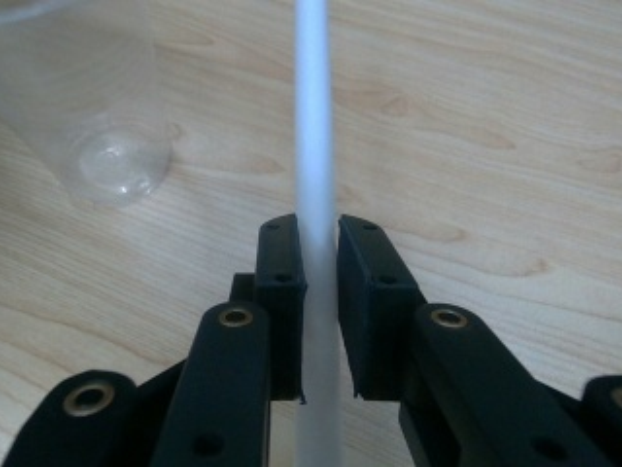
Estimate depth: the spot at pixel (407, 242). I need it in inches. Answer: about 7 in
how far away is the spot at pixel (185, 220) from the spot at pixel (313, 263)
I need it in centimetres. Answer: about 9 cm
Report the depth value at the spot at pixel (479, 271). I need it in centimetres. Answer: about 17 cm
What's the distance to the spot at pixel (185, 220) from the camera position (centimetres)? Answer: about 17 cm
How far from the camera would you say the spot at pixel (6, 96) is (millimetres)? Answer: about 111 mm
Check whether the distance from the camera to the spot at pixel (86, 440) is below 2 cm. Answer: no
